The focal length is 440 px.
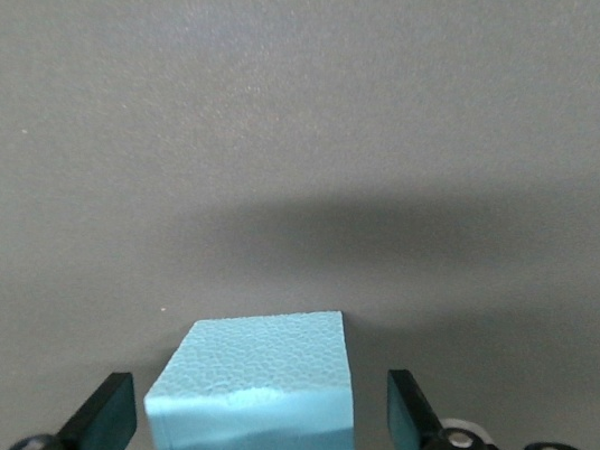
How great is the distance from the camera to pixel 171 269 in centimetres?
16.9

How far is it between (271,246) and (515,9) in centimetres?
12.0

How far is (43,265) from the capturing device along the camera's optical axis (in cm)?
17.0

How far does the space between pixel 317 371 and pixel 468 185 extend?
0.090 m

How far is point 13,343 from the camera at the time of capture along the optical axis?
0.176 m

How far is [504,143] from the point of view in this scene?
6.26 inches

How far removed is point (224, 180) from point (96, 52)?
0.066 meters

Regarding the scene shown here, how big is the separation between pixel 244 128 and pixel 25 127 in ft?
0.276

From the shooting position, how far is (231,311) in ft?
0.562

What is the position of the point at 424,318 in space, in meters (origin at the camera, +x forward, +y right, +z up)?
(0.170, 0.049, -0.037)

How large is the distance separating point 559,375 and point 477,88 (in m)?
0.116

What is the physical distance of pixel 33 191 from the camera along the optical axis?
166 mm

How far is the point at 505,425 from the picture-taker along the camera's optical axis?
176 mm

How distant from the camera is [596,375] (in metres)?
0.172

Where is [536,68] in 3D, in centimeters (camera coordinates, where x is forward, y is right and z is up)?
(15.5, 8.3, 5.5)

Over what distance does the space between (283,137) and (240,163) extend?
1.9 cm

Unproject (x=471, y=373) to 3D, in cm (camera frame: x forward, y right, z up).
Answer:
(17.3, 6.9, -5.9)

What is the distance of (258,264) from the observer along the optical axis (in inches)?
6.62
